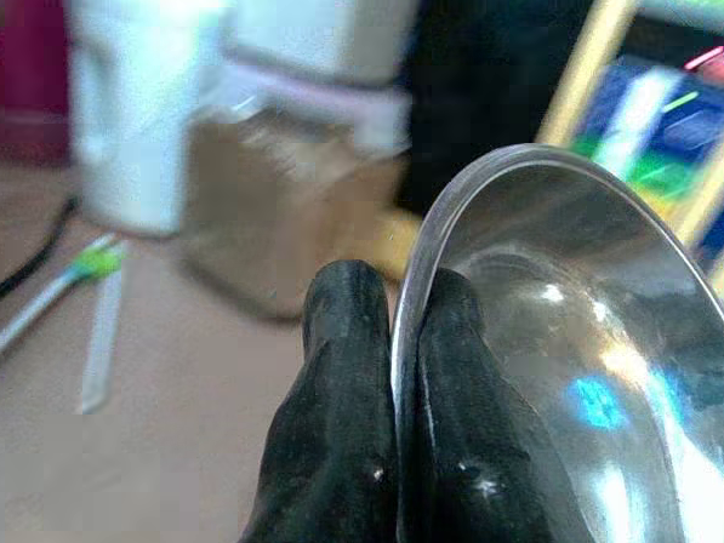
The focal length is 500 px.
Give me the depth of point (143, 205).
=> about 349 mm
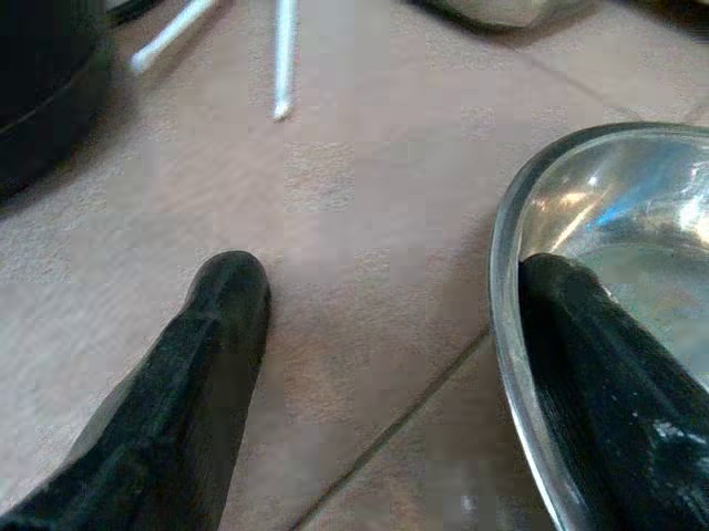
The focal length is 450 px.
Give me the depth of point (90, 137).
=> about 144 mm
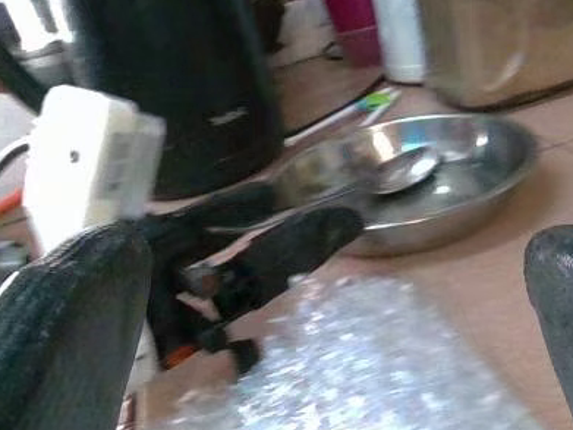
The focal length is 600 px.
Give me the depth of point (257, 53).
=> about 480 mm
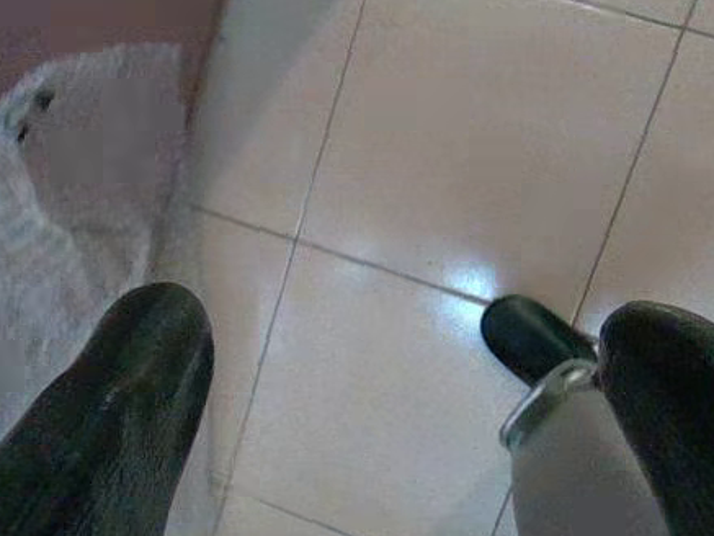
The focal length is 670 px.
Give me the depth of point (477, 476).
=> about 669 mm
